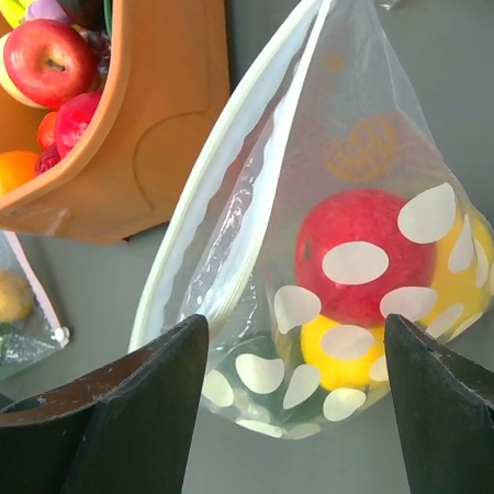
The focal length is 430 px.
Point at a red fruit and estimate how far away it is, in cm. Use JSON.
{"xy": [76, 114], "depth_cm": 32.2}
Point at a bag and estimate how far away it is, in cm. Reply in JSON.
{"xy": [7, 325], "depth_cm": 55.5}
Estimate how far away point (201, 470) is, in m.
0.40
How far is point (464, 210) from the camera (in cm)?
19.7
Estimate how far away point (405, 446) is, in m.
0.12
